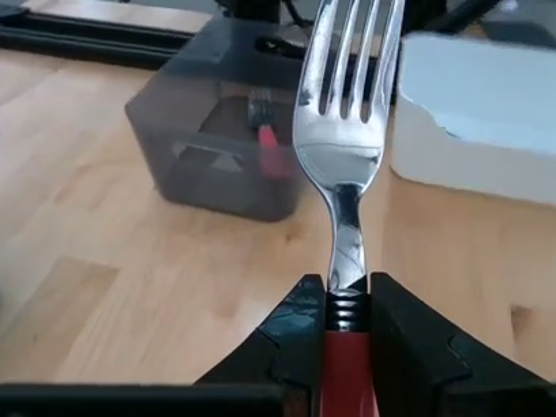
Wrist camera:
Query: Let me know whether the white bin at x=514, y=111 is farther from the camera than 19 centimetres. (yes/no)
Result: yes
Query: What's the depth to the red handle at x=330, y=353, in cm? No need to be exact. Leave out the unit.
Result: 9
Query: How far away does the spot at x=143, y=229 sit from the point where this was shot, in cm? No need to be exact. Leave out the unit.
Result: 36
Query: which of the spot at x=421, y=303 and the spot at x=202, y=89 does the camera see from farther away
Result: spot at x=202, y=89
